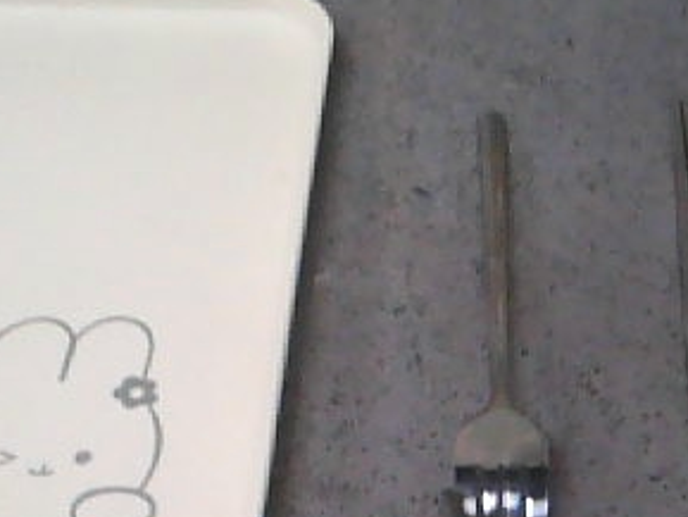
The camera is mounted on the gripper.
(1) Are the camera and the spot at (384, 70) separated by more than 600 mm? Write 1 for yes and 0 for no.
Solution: 0
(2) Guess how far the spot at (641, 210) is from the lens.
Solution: Approximately 364 mm.
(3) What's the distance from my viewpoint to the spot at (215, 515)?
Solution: Approximately 293 mm.
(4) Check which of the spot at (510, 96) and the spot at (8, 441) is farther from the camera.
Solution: The spot at (510, 96).
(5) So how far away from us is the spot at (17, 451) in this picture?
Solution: Approximately 313 mm.
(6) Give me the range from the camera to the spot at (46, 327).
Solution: Approximately 342 mm.
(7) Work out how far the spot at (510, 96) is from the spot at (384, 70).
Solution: Approximately 47 mm.
